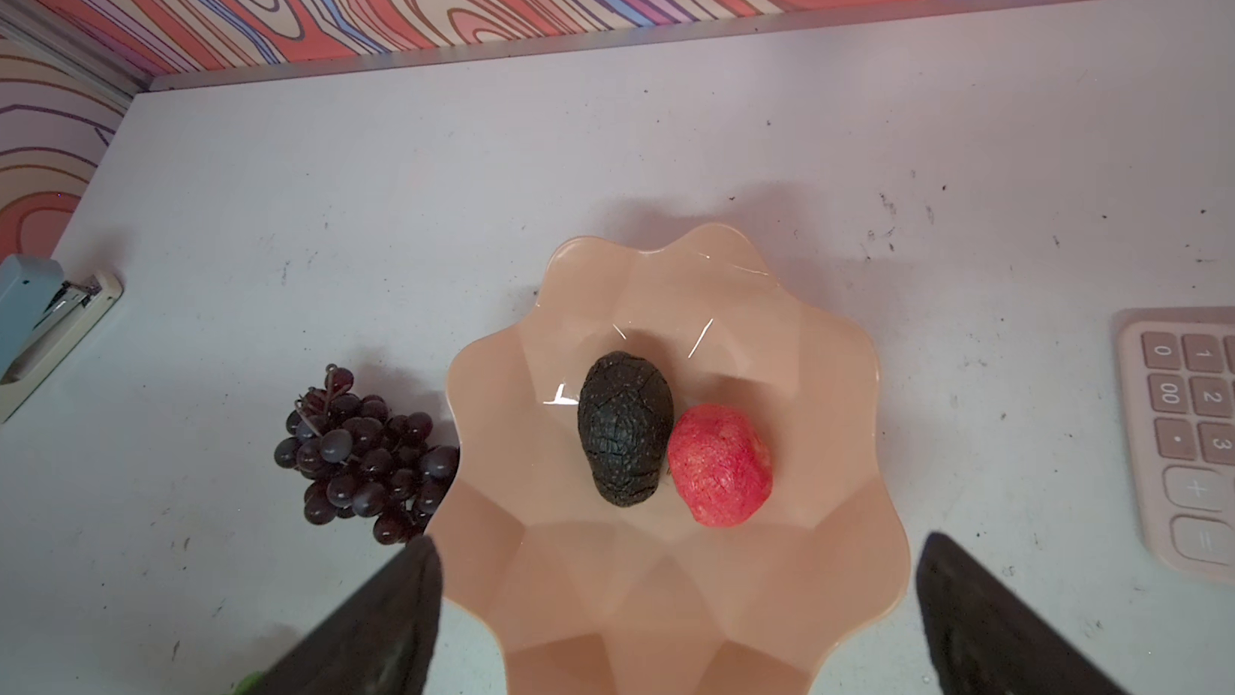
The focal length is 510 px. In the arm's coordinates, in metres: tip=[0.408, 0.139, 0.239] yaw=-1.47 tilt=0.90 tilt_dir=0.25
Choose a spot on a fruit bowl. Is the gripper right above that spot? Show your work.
Fruit bowl: at (805, 356)
Spot straight below the gripper: (753, 536)
Gap right in the picture ≈ 0.037 m
Gap up in the picture ≈ 0.089 m
Picture right, in the arm's axes = (cos(yaw), sin(yaw)) = (cos(-1.47), sin(-1.47)) = (0.101, -0.995)
Picture up, in the arm's axes = (-sin(yaw), cos(yaw)) = (0.995, 0.101)
Move = gap right × picture right + gap up × picture up = 0.037 × (0.101, -0.995) + 0.089 × (0.995, 0.101) = (0.092, -0.028) m
Target = tip + move = (0.408, 0.139) + (0.092, -0.028) = (0.500, 0.111) m
Length of the move = √(0.092² + (-0.028)²) = 0.096 m
Lined up (within 0.02 m)? 0.096 ≥ 0.02, so no
